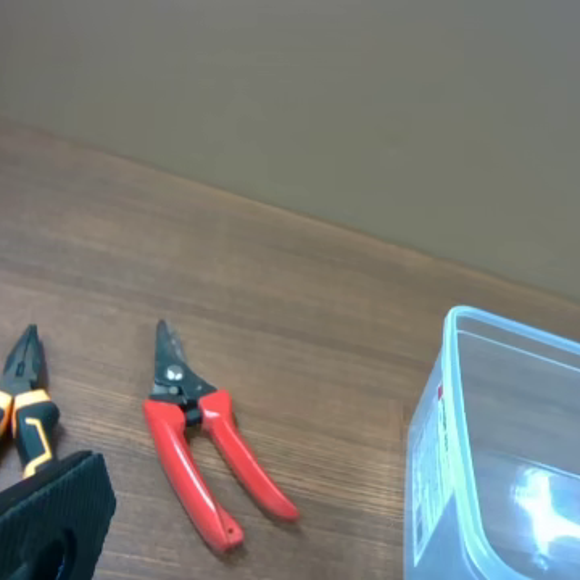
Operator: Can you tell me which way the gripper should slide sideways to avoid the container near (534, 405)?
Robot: left
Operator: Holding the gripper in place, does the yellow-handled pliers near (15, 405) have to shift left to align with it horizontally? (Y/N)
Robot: N
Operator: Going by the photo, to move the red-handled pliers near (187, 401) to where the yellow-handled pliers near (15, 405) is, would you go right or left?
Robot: left
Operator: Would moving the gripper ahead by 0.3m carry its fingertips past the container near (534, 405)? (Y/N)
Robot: Y
